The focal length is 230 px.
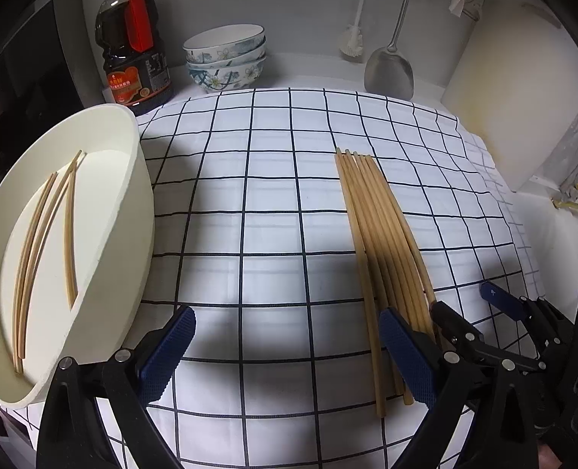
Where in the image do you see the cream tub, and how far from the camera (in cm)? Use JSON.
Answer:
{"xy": [136, 201], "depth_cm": 11.4}

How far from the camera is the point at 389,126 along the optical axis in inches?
10.74

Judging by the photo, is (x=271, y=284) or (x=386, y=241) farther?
(x=386, y=241)

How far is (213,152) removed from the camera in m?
0.22

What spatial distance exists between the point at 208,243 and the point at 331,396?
14.4cm

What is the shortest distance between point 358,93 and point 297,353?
0.32m

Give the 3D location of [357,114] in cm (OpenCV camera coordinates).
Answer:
(9.1, -16.0, 27.1)

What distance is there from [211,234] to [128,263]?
7.7cm

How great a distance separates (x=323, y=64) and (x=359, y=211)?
0.32 metres

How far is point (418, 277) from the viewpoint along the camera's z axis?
0.553 ft

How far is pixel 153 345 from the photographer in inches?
2.78

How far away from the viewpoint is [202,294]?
153mm

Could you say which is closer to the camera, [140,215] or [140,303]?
[140,215]

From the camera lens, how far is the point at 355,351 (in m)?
0.14

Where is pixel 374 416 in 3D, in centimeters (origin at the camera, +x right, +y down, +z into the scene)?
(5.9, 12.4, 11.5)

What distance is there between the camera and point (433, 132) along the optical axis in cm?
27.9

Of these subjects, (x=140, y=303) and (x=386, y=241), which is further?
(x=386, y=241)

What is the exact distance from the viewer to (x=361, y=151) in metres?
0.24
